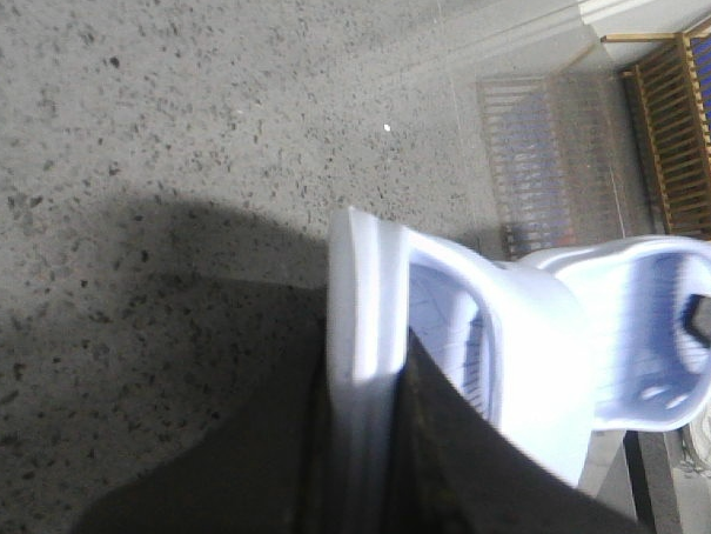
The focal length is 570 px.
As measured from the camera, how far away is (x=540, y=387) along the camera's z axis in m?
0.171

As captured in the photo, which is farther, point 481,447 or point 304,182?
point 304,182

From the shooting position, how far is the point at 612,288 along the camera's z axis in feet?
1.143

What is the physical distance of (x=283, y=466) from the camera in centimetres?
6.7

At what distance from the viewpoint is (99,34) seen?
0.154m

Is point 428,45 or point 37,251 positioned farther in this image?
point 428,45

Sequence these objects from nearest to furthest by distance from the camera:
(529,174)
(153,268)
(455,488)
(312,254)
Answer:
(455,488) → (153,268) → (312,254) → (529,174)

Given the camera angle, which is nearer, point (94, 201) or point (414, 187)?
point (94, 201)

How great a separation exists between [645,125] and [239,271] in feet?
4.543

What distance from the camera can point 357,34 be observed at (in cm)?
28.1

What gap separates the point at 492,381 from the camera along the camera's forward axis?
0.156m

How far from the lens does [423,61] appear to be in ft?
1.146

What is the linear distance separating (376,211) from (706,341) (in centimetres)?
23.9

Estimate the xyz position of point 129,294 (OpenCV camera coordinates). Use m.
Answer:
(-0.058, 0.007, 0.151)

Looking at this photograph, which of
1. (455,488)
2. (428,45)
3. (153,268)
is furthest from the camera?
(428,45)

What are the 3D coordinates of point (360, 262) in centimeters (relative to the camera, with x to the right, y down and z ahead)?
(0.1, -0.1, 11.1)

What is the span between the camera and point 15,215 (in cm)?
13.0

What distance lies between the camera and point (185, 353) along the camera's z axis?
0.163m

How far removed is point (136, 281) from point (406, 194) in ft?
0.568

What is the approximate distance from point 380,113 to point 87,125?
16.7 cm

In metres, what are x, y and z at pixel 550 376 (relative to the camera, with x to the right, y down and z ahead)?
(0.059, 0.033, 0.176)

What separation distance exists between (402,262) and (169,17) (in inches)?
4.69

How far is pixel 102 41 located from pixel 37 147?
0.039 metres
